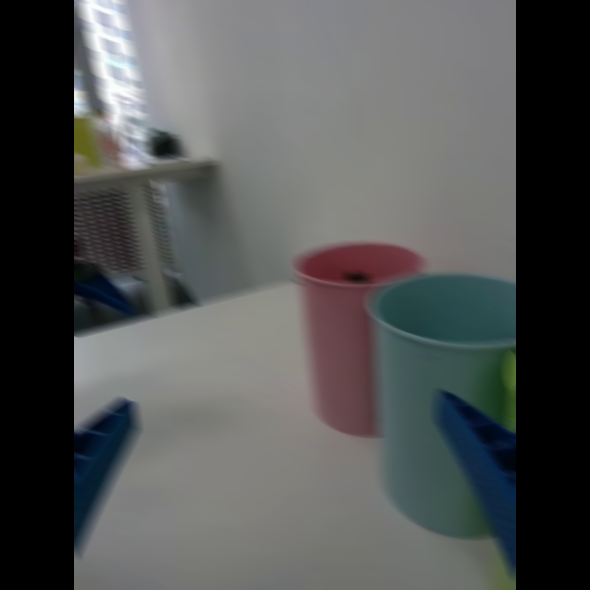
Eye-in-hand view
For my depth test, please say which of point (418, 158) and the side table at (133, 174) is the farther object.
the side table at (133, 174)
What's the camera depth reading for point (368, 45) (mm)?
645 mm
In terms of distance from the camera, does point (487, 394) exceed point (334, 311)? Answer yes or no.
no
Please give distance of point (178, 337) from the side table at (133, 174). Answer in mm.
923 mm
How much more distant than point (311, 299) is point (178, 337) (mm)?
361 mm
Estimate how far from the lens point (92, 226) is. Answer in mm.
3401 mm
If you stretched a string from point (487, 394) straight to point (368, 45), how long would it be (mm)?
574 mm
